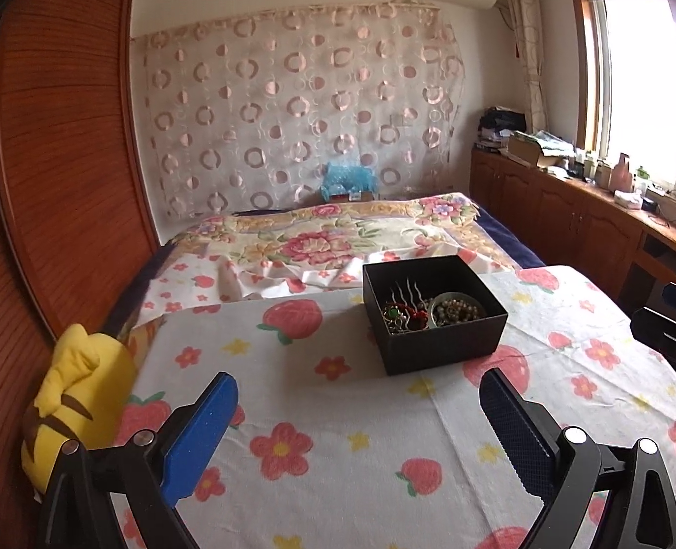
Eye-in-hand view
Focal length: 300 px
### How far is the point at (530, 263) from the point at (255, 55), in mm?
About 1995 mm.

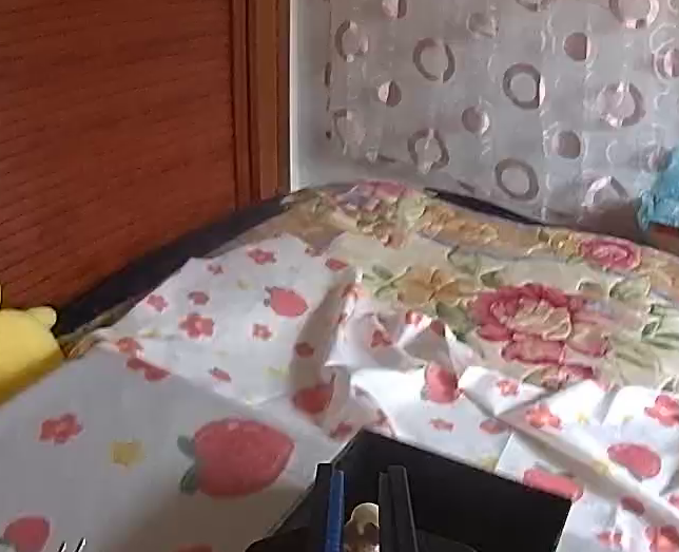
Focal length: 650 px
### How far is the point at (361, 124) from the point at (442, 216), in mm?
About 991 mm.

